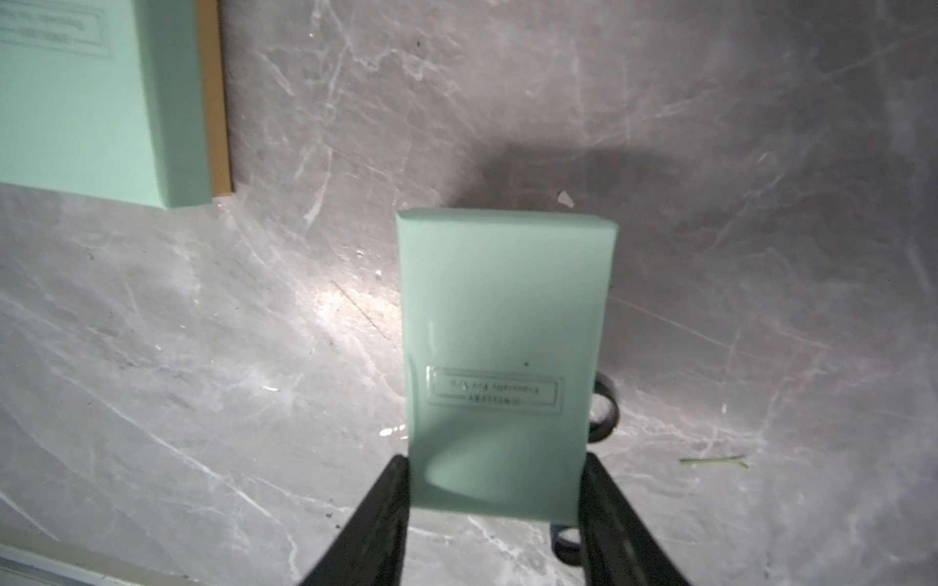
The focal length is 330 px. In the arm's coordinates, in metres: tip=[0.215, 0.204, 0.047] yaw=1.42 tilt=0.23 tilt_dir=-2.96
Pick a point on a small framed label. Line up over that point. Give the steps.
Small framed label: pixel (495, 393)
Where the gripper would land: (485, 474)
Error right in the picture ≈ 0.003 m
Error up in the picture ≈ 0.028 m
Picture right, in the arm's axes = (cos(yaw), sin(yaw)) = (cos(1.42), sin(1.42)) = (0.150, 0.989)
Picture up, in the arm's axes = (-sin(yaw), cos(yaw)) = (-0.989, 0.150)
Move = error right × picture right + error up × picture up = 0.003 × (0.150, 0.989) + 0.028 × (-0.989, 0.150) = (-0.027, 0.007) m
New position = tip + move = (0.215, 0.204) + (-0.027, 0.007) = (0.188, 0.211) m
Distance to move = √((-0.027)² + 0.007²) = 0.028 m
Lined up before moving (within 0.02 m)? 0.028 ≥ 0.02, so no
